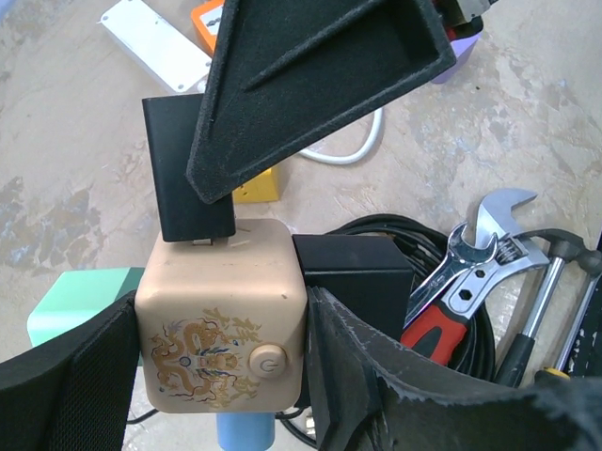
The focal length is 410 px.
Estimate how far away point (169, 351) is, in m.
0.132
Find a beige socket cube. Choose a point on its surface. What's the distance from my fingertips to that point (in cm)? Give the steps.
Where the fingertips would meet: at (229, 295), depth ≈ 14.8 cm
Beige socket cube: at (221, 291), depth ≈ 12.7 cm
Ahead = object depth - fingertip depth = 12.7 - 14.8 = -2.1 cm
Right of the fingertips ≈ -0.1 cm
Down from the fingertips ≈ -0.5 cm
Distance = √(ahead² + right² + down²) = √((-2.1)² + (-0.1)² + (-0.5)²) = 2.2 cm
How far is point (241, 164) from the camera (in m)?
0.121
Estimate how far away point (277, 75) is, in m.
0.112
